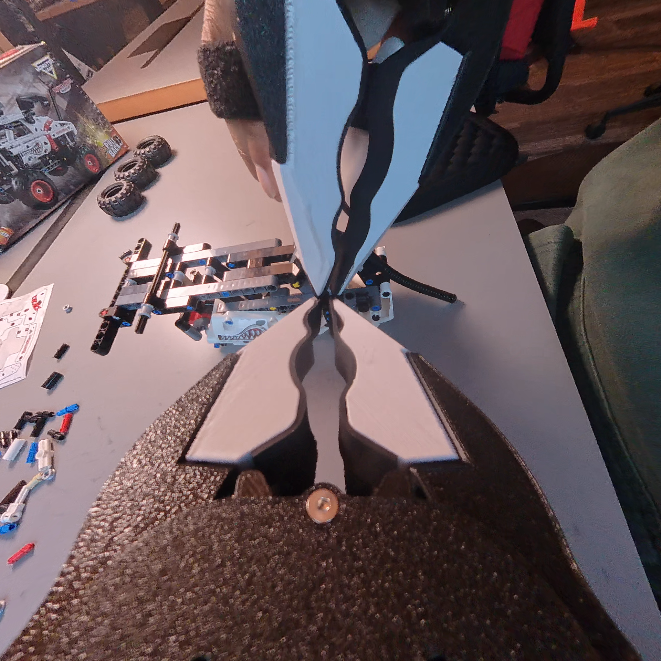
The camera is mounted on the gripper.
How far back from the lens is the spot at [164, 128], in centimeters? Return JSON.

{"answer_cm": 51.7}

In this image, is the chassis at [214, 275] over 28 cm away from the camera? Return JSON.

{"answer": false}

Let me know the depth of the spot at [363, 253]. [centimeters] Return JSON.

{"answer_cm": 13.0}

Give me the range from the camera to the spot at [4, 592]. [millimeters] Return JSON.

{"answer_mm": 184}

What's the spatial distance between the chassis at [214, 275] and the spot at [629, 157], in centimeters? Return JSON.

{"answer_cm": 27.1}

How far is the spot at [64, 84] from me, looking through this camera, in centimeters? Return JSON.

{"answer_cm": 40.5}

